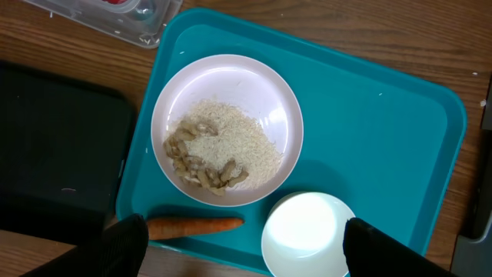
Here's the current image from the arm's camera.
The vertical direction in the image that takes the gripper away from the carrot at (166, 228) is up.
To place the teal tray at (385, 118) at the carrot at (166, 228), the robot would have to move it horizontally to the left in the image.
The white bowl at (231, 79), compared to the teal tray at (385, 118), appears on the left side in the image.
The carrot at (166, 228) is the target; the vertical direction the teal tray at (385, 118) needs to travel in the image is down.
